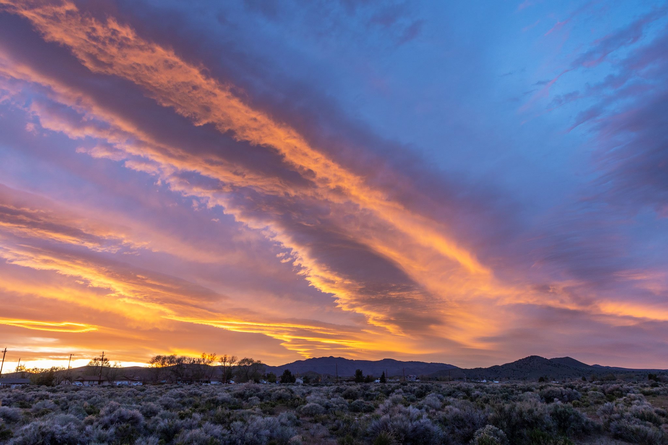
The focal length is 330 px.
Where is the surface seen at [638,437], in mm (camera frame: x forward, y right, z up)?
(12688, 11581, -8188)

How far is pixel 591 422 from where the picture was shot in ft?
47.5

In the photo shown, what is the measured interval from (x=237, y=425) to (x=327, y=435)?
4.45m

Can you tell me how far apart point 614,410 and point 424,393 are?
1728 centimetres

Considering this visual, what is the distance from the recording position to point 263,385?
48719mm

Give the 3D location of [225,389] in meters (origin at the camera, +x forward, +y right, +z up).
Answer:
(38.38, -12.44, -19.25)

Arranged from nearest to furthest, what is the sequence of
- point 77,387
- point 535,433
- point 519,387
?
point 535,433
point 519,387
point 77,387

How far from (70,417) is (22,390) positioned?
38.7m

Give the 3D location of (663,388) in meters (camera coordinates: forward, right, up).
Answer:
(34.66, 34.28, -17.25)

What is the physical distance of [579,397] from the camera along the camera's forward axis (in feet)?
81.6

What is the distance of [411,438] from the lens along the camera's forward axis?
12.8 meters

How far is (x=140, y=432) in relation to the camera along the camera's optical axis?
13.7m

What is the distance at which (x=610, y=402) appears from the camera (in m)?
19.4

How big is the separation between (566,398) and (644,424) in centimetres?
1163

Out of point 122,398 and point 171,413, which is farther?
point 122,398

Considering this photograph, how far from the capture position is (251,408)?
21.7 metres

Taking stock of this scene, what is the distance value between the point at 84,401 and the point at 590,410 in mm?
34539

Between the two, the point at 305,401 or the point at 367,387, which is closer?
the point at 305,401

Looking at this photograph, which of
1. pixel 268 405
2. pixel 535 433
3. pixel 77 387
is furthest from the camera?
pixel 77 387

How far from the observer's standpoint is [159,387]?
47.5 metres

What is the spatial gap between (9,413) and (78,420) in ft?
20.6

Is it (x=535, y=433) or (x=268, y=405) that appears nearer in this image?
(x=535, y=433)

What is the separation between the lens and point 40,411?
65.7 feet
